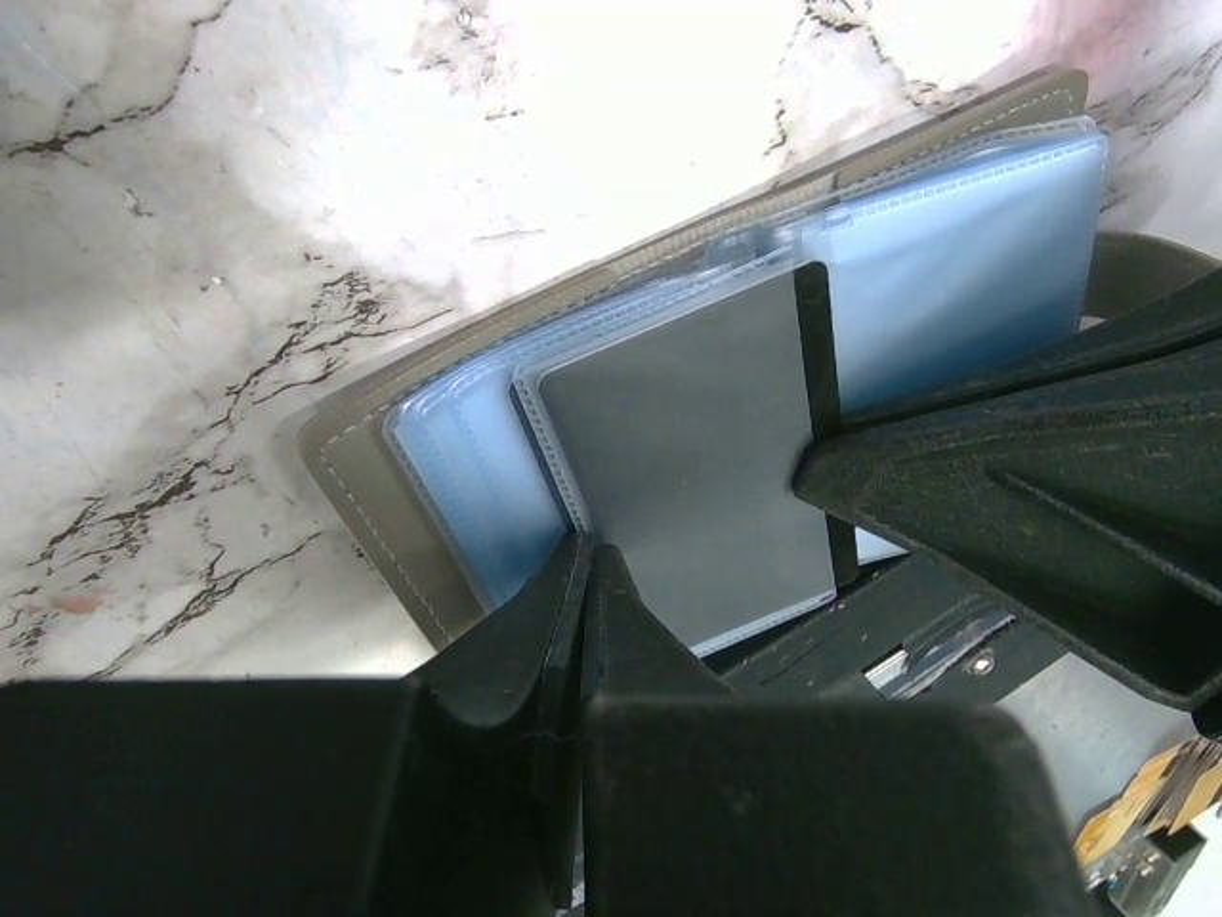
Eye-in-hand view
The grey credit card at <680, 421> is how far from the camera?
approx. 13.8 cm
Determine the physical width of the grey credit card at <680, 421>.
approx. 4.8 cm
